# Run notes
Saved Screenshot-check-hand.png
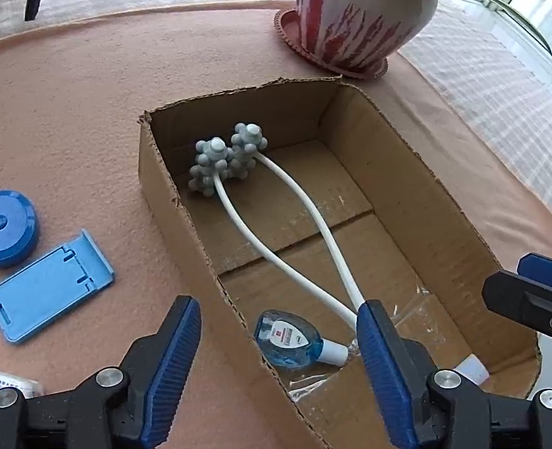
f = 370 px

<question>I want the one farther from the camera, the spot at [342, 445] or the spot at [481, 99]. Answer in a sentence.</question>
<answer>The spot at [481, 99] is the farther one.</answer>
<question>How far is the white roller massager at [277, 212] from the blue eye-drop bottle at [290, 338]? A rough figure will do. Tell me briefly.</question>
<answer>About 9 cm, straight-line.</answer>
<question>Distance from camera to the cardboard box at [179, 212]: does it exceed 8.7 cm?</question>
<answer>Yep.</answer>
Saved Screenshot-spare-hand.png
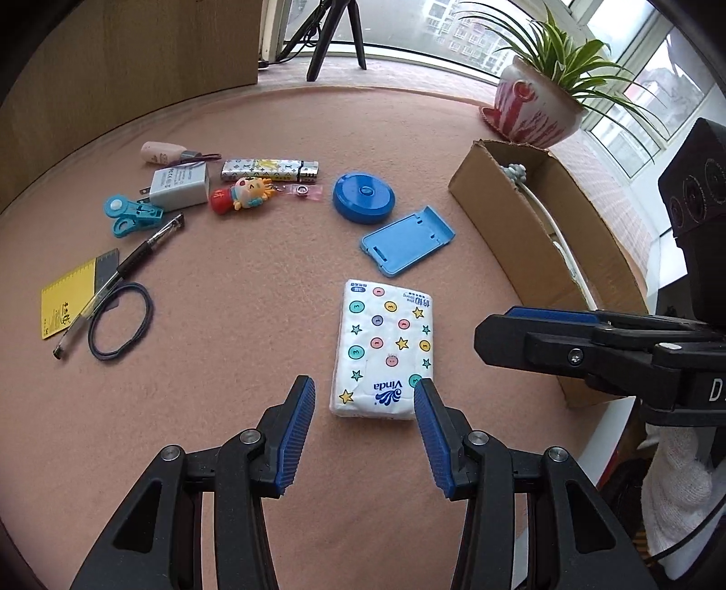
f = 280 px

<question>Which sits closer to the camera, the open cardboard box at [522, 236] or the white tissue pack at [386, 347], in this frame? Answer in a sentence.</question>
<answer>The white tissue pack is closer.</answer>
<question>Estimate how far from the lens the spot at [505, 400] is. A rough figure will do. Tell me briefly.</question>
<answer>About 18 cm from the camera.</answer>
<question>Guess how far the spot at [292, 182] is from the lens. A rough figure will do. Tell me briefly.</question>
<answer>Looks like 21 cm.</answer>
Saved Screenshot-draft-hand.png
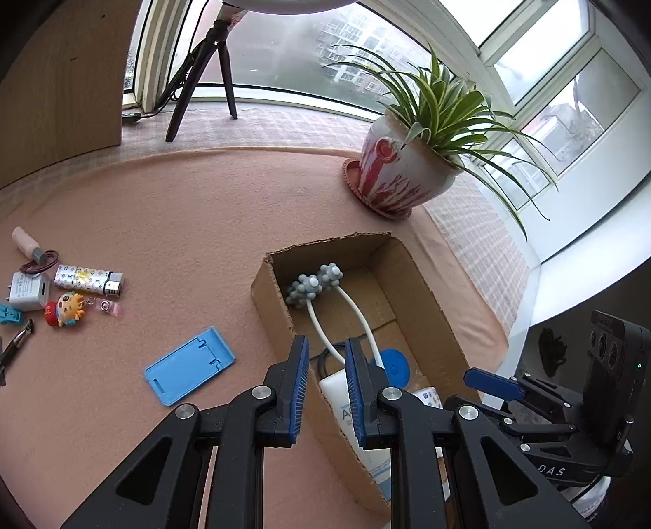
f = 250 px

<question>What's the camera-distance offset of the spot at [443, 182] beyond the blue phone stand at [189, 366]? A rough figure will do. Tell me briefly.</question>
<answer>by 16 cm</answer>
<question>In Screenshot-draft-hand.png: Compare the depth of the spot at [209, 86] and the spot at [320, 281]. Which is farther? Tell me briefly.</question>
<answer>Farther: the spot at [209, 86]</answer>
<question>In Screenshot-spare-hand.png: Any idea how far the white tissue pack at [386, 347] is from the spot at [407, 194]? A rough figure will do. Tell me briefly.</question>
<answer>approx 16 cm</answer>
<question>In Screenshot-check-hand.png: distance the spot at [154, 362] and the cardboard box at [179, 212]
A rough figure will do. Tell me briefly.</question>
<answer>Around 10 cm.</answer>
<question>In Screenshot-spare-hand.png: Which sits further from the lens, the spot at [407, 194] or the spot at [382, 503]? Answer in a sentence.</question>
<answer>My answer is the spot at [407, 194].</answer>
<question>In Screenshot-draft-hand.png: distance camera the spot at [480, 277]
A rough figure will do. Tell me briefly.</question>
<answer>51 cm or so.</answer>
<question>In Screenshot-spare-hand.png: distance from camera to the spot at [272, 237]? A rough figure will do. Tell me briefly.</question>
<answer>Depth: 18 cm.</answer>
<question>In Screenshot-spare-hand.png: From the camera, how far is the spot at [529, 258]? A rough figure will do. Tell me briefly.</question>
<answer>20 cm from the camera.</answer>
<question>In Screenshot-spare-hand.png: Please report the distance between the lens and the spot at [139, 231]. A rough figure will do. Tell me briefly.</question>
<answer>Approximately 16 cm.</answer>
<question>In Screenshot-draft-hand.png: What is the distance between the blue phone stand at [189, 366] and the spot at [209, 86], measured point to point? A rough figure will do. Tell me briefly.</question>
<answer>~51 cm</answer>
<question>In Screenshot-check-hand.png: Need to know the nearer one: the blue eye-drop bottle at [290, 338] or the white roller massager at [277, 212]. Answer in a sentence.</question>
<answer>The nearer one is the blue eye-drop bottle.</answer>
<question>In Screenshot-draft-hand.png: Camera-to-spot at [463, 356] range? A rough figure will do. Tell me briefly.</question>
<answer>Approximately 24 cm.</answer>
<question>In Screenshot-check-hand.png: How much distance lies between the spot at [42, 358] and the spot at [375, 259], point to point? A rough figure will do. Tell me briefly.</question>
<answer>Around 23 cm.</answer>
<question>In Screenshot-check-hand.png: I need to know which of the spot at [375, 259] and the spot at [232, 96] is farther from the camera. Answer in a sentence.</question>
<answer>The spot at [375, 259], it's more distant.</answer>
